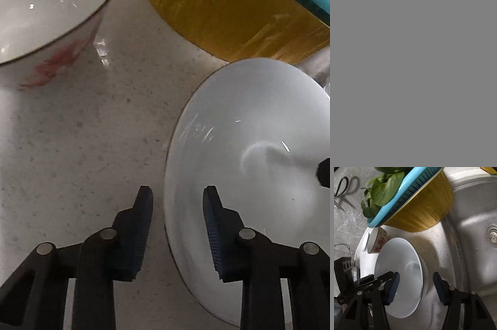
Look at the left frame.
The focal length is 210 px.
nearer the camera? the spot at pixel 256,253 or the speckled countertop at 28,159 Answer: spot at pixel 256,253
Could you check if the spot at pixel 245,135 is closer to the camera than 100mm? Answer: no
Relative to the camera, is the spot at pixel 287,98 nearer than the spot at pixel 6,235? Answer: no
Q: distance between the speckled countertop at 28,159 and the spot at pixel 128,152 (millimetres)? Answer: 80
